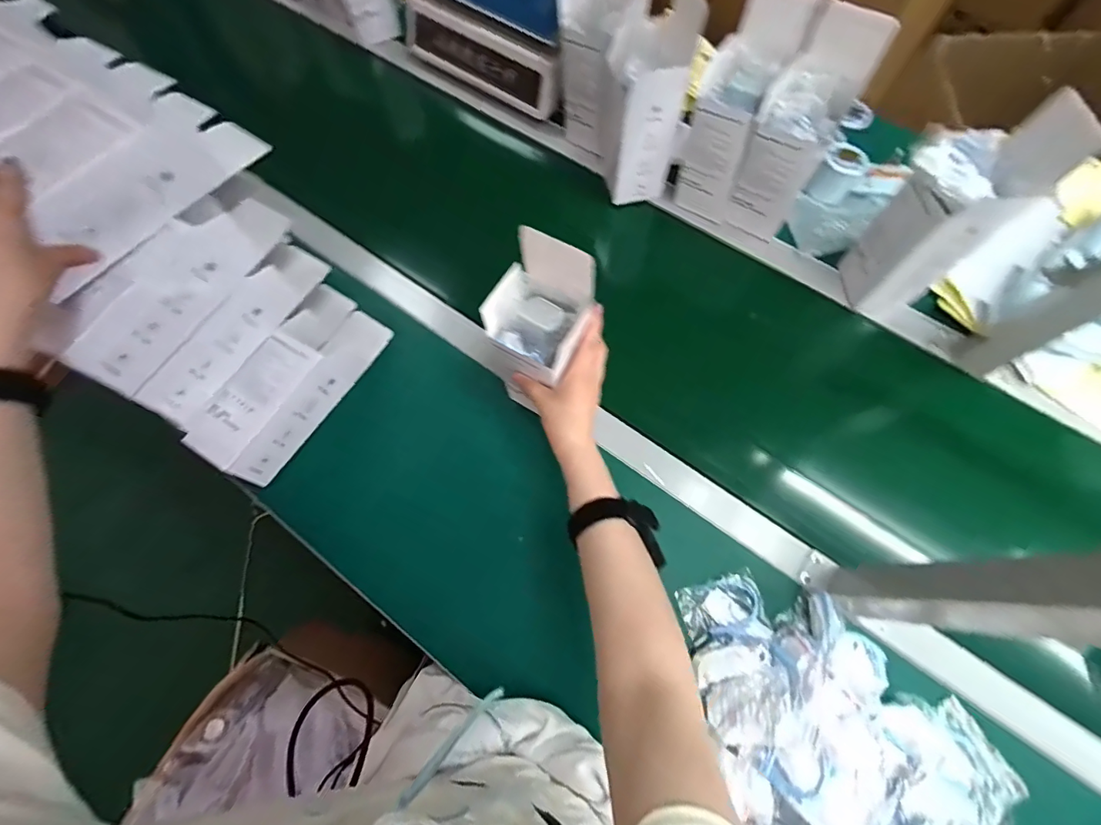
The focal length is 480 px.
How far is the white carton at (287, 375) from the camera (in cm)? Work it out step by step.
Edge pixels: (355, 303), (215, 466)
Real size ≈ 26.4 cm
Apparent size = √((355 − 215)² + (466 − 303)²) = 215 px
Depth = focal length × real size ÷ apparent size = 480 × 26.4 ÷ 215 = 58.9 cm
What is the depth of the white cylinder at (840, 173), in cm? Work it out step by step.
Edge pixels: (857, 147), (820, 202)
Real size ≈ 9.1 cm
Apparent size = √((857 − 820)² + (202 − 147)²) = 66 px
Depth = focal length × real size ÷ apparent size = 480 × 9.1 ÷ 66 = 66.2 cm
